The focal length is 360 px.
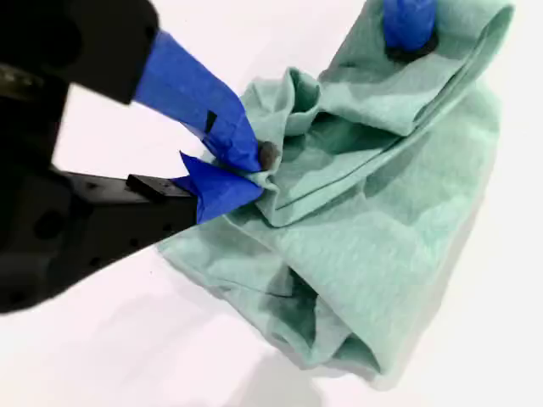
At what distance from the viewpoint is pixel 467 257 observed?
0.145 metres

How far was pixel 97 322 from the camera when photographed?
0.707 feet

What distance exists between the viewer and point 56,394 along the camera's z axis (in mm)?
202

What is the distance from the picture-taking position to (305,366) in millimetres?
152

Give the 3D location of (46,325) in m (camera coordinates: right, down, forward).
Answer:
(-0.152, 0.088, 0.233)

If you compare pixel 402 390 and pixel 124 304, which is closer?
pixel 402 390

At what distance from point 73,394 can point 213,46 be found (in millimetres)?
292

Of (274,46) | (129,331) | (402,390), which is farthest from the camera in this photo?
(274,46)

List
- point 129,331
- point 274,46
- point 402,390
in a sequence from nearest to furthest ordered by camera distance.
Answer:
point 402,390, point 129,331, point 274,46

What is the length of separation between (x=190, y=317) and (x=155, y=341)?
2.3 centimetres

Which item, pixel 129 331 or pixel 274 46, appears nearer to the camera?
pixel 129 331

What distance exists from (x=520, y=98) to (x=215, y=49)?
24.3cm

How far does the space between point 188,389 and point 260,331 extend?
0.044 metres

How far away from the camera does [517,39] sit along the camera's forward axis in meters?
0.187

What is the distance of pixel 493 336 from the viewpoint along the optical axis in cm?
12.8

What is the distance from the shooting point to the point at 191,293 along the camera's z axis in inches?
7.72

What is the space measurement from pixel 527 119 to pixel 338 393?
5.83 inches

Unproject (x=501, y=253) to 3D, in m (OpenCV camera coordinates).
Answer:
(0.080, 0.024, 0.141)

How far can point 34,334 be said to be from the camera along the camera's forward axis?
0.234 meters

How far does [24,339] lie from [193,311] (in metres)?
0.130

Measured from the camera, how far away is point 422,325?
0.456 feet

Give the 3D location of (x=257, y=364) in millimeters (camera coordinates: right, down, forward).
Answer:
(-14, 81, 162)
